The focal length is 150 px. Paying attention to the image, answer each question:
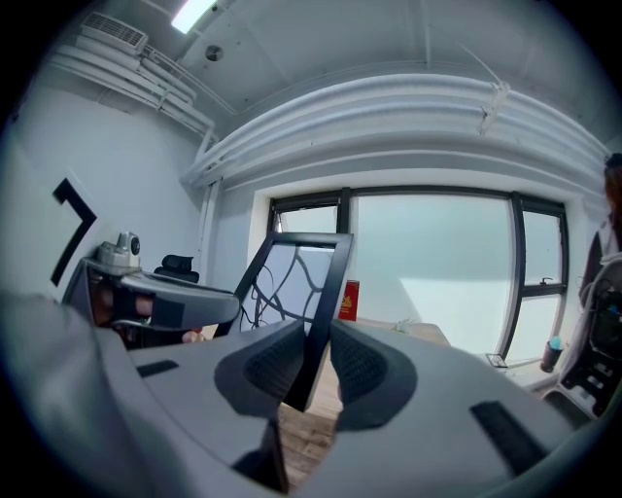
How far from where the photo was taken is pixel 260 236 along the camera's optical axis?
5.226 feet

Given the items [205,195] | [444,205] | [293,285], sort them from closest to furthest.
[293,285] → [444,205] → [205,195]

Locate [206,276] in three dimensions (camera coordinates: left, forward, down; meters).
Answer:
(1.323, 1.527, 0.360)

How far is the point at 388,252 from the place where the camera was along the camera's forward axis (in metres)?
1.216

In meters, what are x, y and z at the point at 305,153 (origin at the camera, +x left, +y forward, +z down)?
(0.085, 1.182, -0.846)

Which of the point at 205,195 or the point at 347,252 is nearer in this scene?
the point at 347,252

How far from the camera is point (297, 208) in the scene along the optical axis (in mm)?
1572

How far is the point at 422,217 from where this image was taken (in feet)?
3.626

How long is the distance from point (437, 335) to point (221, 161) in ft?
7.483

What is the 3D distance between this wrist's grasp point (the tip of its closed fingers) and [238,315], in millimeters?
76

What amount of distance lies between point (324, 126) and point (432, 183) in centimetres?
99.1

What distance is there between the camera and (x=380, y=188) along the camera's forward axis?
4.015 ft

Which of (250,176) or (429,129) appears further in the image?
(250,176)

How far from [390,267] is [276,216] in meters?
1.356

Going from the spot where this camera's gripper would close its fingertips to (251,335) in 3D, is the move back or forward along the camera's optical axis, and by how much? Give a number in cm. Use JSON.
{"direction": "back", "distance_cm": 3.3}

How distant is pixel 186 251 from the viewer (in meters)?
1.590

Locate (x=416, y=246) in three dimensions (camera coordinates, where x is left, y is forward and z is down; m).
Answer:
(-0.874, 1.117, -0.006)

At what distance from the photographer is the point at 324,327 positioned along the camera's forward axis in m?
0.109

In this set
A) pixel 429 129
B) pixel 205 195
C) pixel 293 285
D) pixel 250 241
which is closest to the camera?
pixel 293 285

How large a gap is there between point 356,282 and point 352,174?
84.0 cm

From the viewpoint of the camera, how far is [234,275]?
4.938 ft

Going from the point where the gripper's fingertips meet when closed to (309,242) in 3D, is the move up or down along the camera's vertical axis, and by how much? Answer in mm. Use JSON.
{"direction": "up", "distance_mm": 58}

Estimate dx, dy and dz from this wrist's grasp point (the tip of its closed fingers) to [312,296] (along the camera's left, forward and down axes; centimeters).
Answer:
(-0.5, 1.8, -1.0)

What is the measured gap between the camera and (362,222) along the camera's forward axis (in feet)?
4.384

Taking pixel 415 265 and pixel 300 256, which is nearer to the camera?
pixel 300 256

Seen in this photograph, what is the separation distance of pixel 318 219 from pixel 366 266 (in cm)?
70.5

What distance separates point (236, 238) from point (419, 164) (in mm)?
1856
